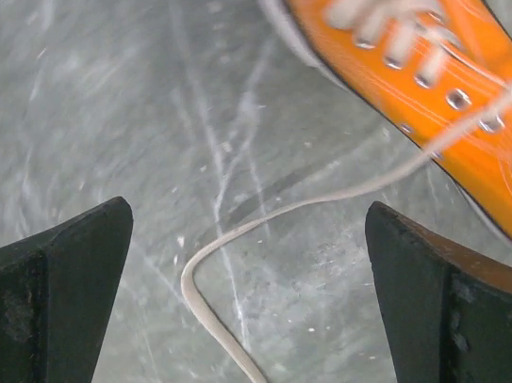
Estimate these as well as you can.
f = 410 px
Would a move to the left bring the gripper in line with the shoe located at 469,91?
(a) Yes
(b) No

(b) No

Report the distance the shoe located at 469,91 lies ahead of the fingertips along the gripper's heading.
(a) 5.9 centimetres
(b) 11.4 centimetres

(a) 5.9 centimetres

